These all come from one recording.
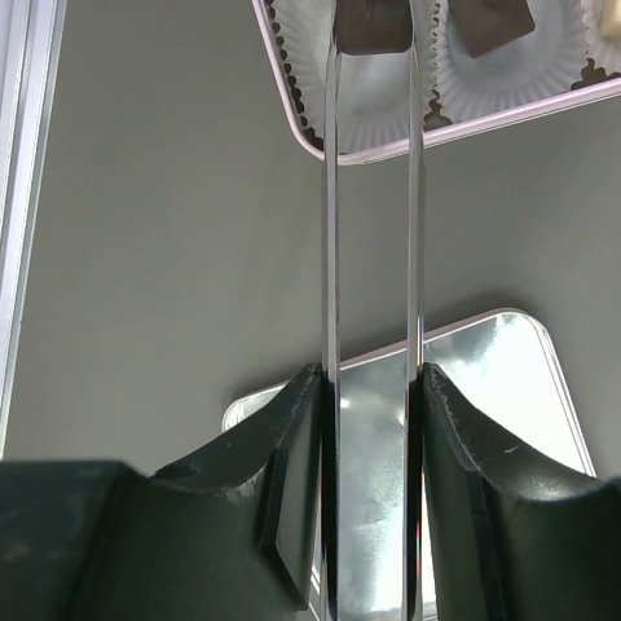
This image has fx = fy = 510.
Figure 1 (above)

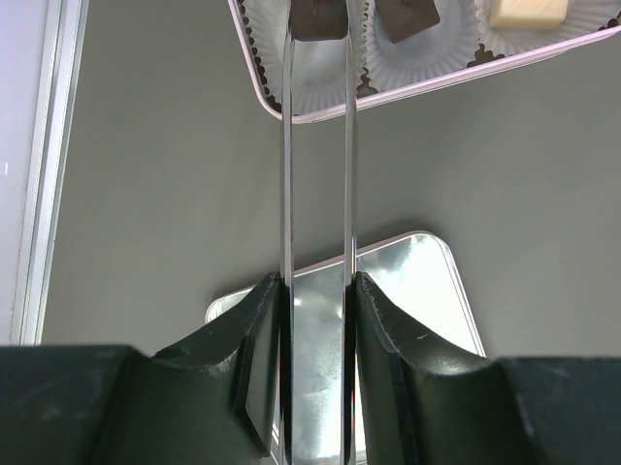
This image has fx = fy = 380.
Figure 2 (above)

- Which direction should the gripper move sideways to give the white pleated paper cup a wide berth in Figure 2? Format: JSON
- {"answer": "left"}
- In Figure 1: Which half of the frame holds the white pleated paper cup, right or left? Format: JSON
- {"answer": "right"}
